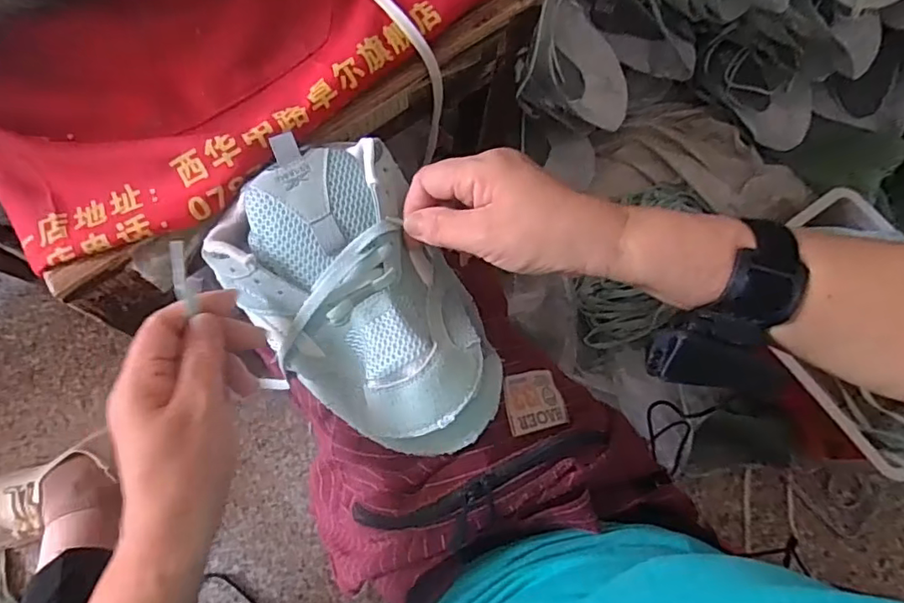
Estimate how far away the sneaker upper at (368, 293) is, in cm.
36.4
